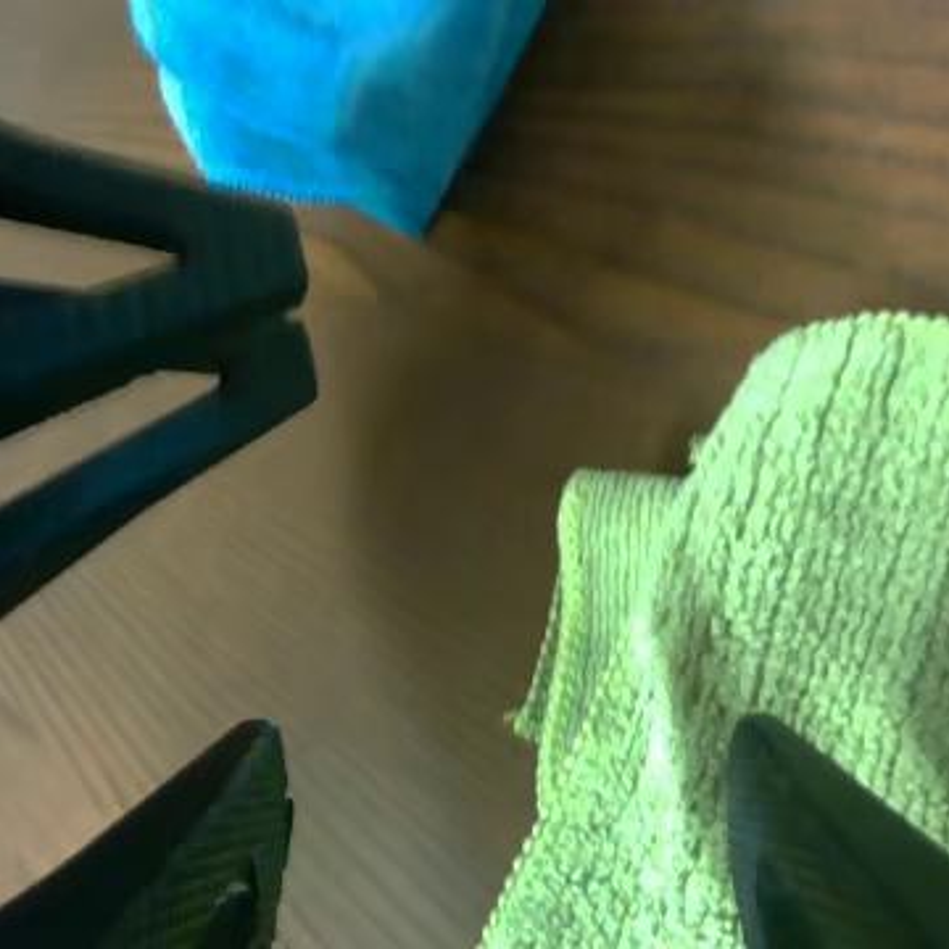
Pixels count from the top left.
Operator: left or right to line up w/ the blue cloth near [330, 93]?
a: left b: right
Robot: a
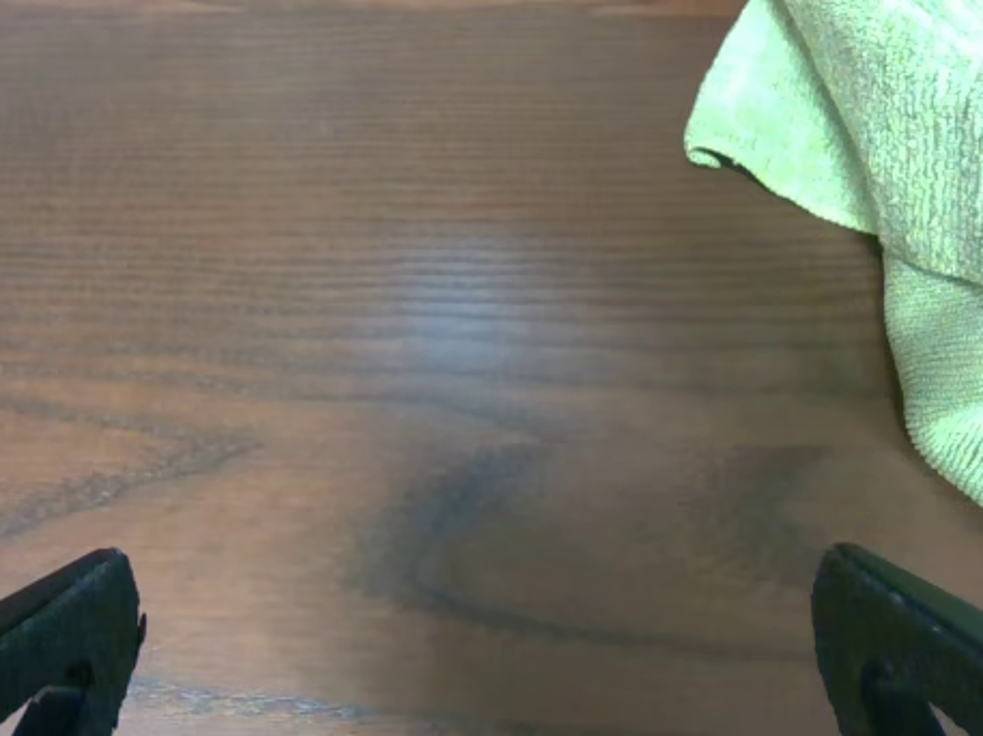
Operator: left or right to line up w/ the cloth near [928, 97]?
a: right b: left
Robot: a
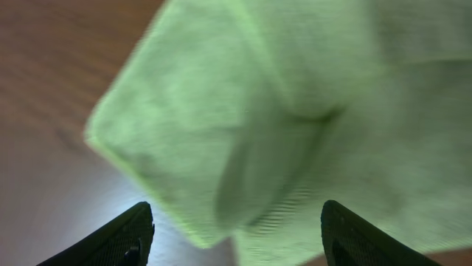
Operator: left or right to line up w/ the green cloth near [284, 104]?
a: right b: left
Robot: a
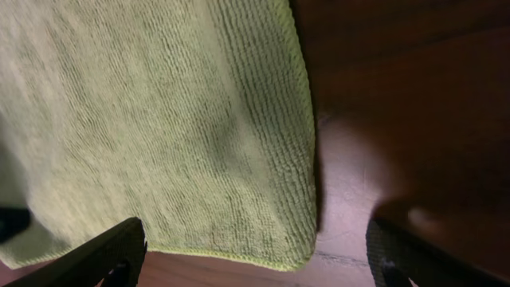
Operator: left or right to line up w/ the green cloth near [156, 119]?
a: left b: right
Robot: a
